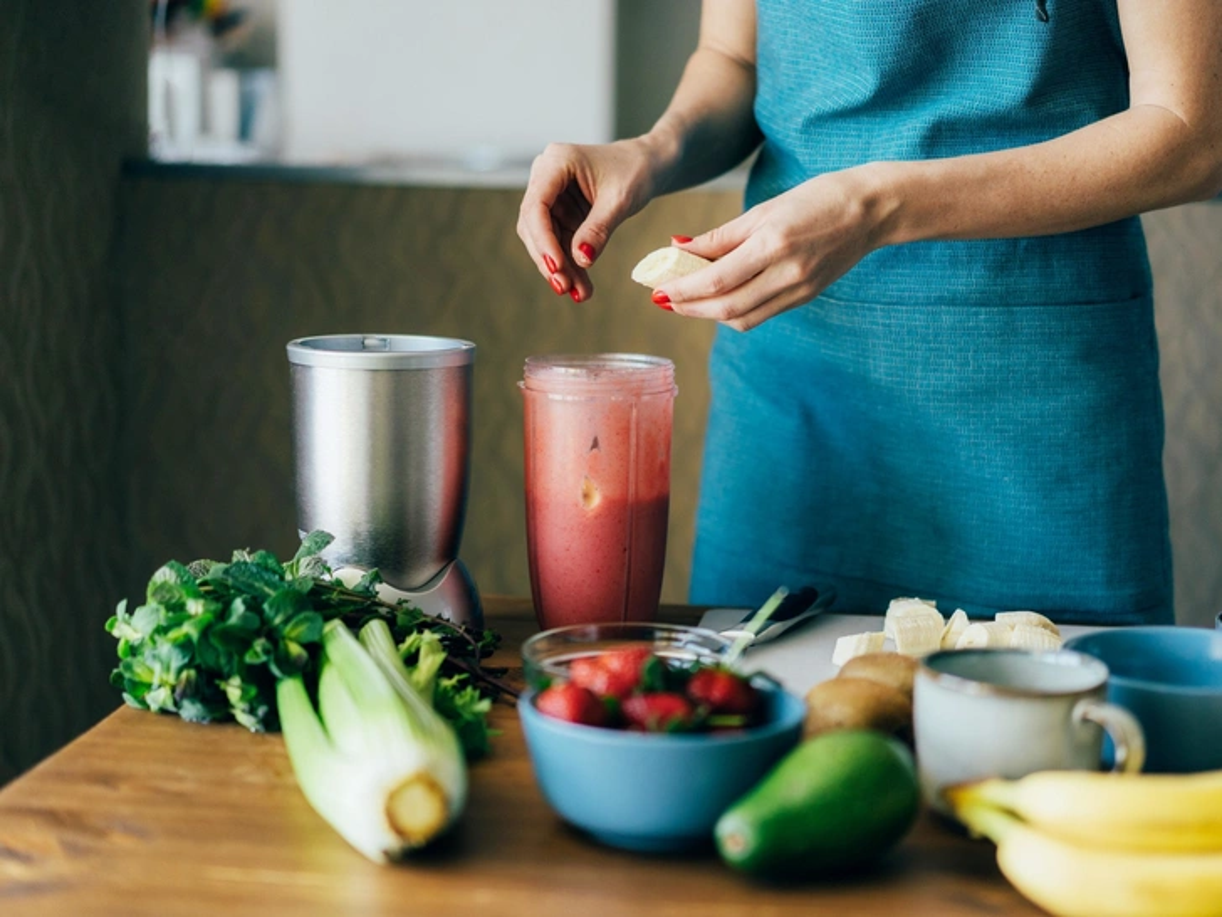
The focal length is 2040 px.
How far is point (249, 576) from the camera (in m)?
1.228
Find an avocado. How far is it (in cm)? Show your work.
Pixel: (823, 808)
Opposite edges: (722, 855), (913, 766)
Size in the image = √((913 - 722)² + (855 - 766)²) = 211 px
Actual size ≈ 10.2 cm
Distance = focal length · actual size / size in the image = 2040 · 10.2 / 211 = 98.6 cm
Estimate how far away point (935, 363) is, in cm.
159.3
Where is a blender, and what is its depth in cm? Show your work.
Pixel: (388, 462)
Opposite edges: (358, 335), (422, 610)
Size in the image = √((422 - 358)² + (610 - 335)²) = 282 px
Actual size ≈ 19.2 cm
Distance = focal length · actual size / size in the image = 2040 · 19.2 / 282 = 138.9 cm
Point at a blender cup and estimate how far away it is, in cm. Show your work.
Pixel: (596, 486)
Opposite edges: (593, 620), (600, 355)
Size in the image = √((600 - 593)² + (620 - 355)²) = 265 px
Actual size ≈ 18.5 cm
Distance = focal length · actual size / size in the image = 2040 · 18.5 / 265 = 142.4 cm
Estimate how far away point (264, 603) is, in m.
1.198
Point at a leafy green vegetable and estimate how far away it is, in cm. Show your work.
Pixel: (281, 637)
Opposite edges: (106, 627), (482, 657)
Size in the image = √((482 - 106)² + (657 - 627)²) = 377 px
Actual size ≈ 22.2 cm
Distance = focal length · actual size / size in the image = 2040 · 22.2 / 377 = 120.1 cm
